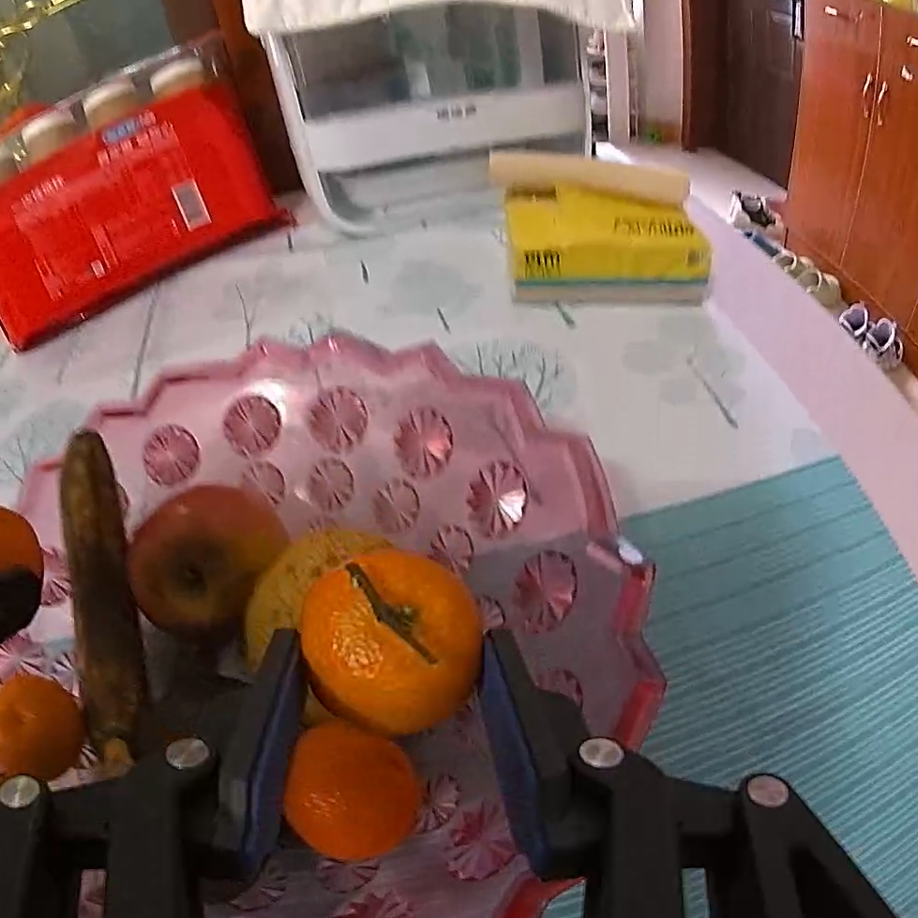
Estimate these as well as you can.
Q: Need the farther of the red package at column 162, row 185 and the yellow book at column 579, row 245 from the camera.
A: The red package is deeper.
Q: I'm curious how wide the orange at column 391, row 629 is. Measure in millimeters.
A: About 35 millimeters.
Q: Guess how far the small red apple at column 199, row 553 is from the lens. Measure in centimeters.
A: That's 20.5 centimeters.
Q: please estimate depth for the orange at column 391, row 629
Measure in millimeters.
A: I'd estimate 103 millimeters.
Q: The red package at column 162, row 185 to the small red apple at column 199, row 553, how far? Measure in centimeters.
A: Just about 39.6 centimeters.
